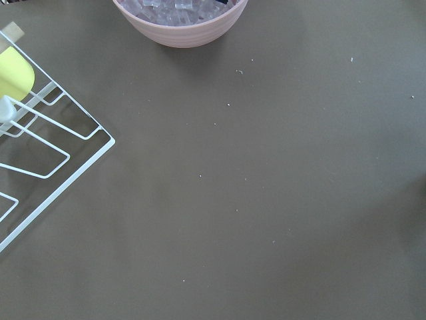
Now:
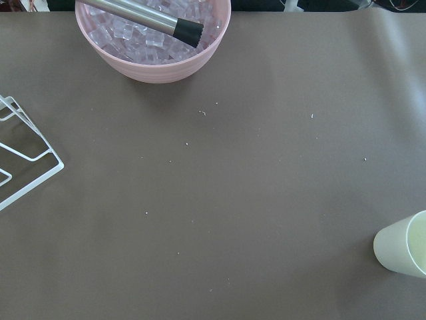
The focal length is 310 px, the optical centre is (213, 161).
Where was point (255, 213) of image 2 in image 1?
[307, 164]
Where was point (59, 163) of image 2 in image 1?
[110, 138]
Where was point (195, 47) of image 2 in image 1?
[225, 3]
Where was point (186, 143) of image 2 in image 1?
[228, 104]
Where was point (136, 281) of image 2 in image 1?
[201, 239]
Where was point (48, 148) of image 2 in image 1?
[98, 125]
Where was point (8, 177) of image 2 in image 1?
[67, 156]
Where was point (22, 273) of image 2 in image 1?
[95, 243]
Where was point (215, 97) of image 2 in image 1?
[250, 54]
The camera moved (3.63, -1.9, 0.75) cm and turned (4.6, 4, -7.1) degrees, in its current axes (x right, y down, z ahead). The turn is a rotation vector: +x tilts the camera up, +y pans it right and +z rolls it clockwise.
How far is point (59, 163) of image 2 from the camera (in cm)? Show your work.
In image 1: (110, 138)
Lens distortion: small
With the camera's turn undone = (110, 138) rotated by (-4.6, -4, 7.1) degrees = (88, 148)
Parallax in x = 88 - 59 = 29 px
Pixels from centre = 88 - 213 = -125 px
Depth = (focal length × move right - pixels from centre × move ahead) / parallax = (310 × 3.63 - (-125) × 0.75) / 29 = (1125.3 - (-93.75)) / 29 = 1219.05 / 29 = 42.0 cm
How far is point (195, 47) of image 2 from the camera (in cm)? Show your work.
In image 1: (225, 3)
Lens distortion: small
With the camera's turn undone = (225, 3) rotated by (-4.6, -4, 7.1) degrees = (221, 35)
Parallax in x = 221 - 195 = 26 px
Pixels from centre = 221 - 213 = 8 px
Depth = (focal length × move right - pixels from centre × move ahead) / parallax = (310 × 3.63 - 8 × 0.75) / 26 = (1125.3 - 6) / 26 = 1119.3 / 26 = 43.0 cm
